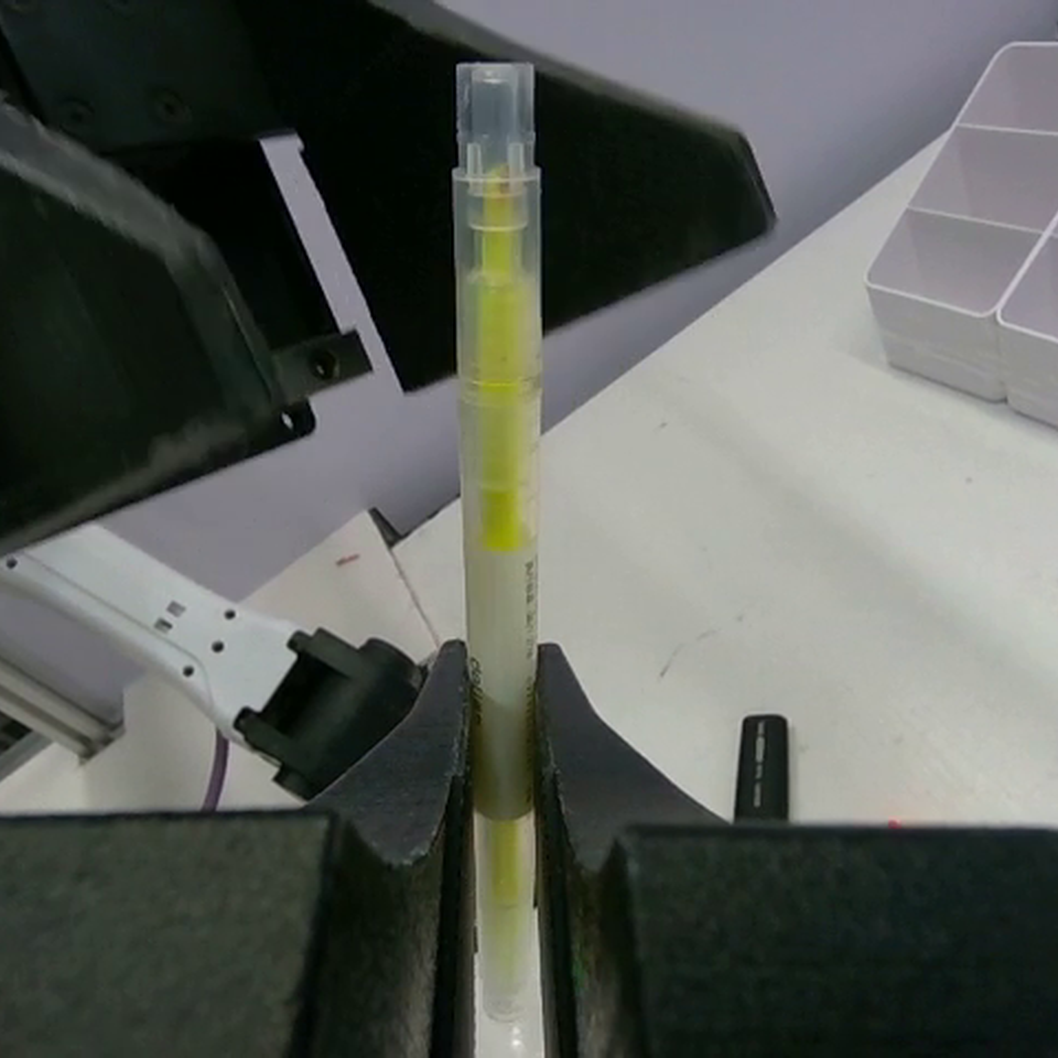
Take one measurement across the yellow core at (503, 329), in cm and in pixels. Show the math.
Real size: about 4.2 cm
Endpoints: (499, 179), (509, 549)
Apparent size = sqrt((509 - 499)^2 + (549 - 179)^2) = 370 px
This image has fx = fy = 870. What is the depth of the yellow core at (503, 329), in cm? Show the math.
Distance from the camera = focal length * real size / apparent size = 870 * 4.2 / 370 = 9.9 cm
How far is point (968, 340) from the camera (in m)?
0.50
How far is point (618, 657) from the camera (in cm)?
54.1
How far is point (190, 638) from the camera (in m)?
0.43
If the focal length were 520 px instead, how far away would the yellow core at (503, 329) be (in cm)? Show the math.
Distance from the camera = focal length * real size / apparent size = 520 * 4.2 / 370 = 5.9 cm
